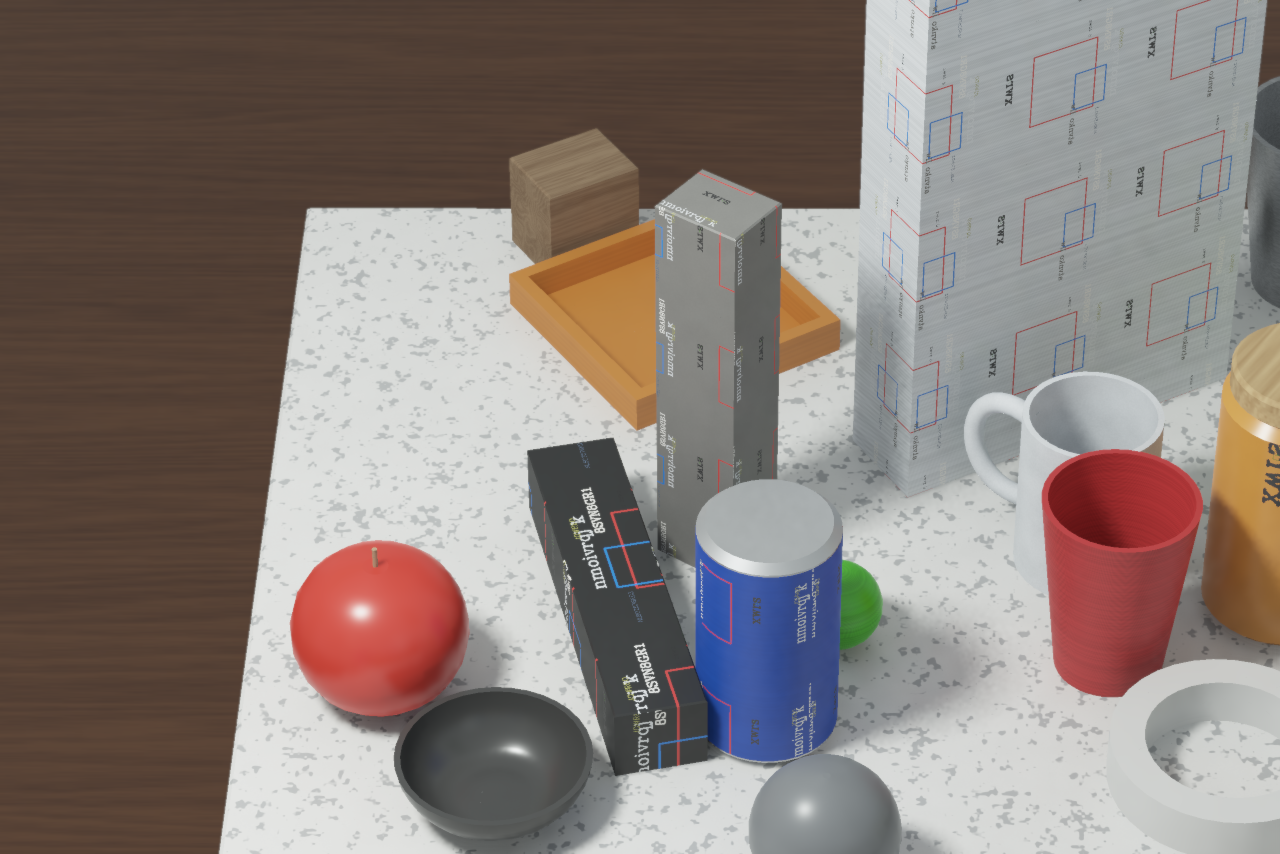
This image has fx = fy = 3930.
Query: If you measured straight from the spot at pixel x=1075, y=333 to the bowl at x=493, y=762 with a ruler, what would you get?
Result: 1.2 feet
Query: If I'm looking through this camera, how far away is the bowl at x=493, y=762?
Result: 5.9 feet
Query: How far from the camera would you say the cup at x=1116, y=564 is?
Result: 5.8 feet
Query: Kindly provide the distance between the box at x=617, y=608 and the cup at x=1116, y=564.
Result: 0.8 feet
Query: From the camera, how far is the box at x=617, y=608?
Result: 6.0 feet
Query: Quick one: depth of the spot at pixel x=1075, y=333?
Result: 6.4 feet
